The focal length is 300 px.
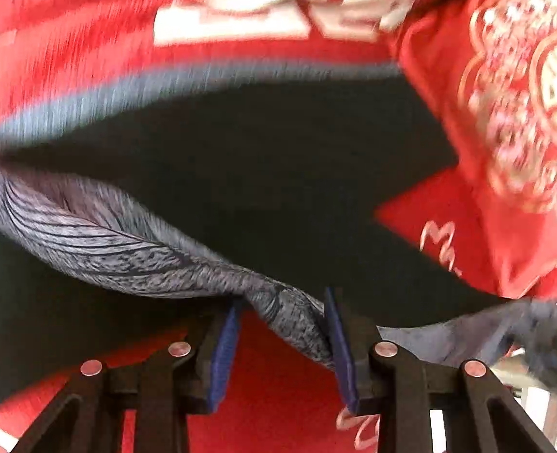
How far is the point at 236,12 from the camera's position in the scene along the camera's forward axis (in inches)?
8.88

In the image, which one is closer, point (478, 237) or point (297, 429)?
point (297, 429)

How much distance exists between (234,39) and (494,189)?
304 millimetres

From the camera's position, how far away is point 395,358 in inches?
2.84

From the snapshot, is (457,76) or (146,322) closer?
(146,322)

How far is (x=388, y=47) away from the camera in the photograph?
0.299 metres

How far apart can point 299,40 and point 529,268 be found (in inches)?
14.39

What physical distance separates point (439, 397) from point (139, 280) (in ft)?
0.402

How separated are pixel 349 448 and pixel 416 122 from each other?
307mm

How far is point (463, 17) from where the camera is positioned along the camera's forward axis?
0.232 metres

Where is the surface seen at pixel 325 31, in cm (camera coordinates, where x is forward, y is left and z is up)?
(26.0, -4.8, 20.1)

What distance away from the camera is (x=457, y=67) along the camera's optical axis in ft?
0.848

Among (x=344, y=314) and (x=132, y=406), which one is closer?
(x=132, y=406)

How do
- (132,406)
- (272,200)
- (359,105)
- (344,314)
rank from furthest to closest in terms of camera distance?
(359,105) > (272,200) > (344,314) > (132,406)

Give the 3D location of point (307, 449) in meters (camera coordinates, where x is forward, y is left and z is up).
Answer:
(0.173, -0.020, -0.162)

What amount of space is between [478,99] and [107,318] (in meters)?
0.388

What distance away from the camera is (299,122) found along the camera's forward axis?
22.0 cm

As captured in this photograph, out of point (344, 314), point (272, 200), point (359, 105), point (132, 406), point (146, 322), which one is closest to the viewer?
point (132, 406)

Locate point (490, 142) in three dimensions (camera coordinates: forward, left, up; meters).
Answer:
(0.259, -0.232, 0.089)

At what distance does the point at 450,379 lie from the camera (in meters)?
0.066

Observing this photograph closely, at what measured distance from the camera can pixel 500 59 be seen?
0.219 m

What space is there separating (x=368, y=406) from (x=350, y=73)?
0.273 meters

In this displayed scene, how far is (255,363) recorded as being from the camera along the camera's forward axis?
17.1cm
